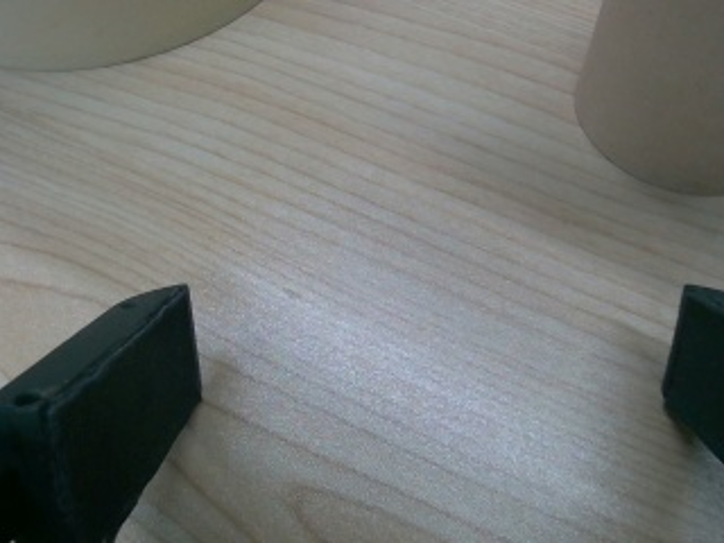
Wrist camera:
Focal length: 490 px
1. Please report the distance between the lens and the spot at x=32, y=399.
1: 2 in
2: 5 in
1
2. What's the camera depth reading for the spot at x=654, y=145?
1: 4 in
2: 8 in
1
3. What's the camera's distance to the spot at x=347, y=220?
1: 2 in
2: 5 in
2
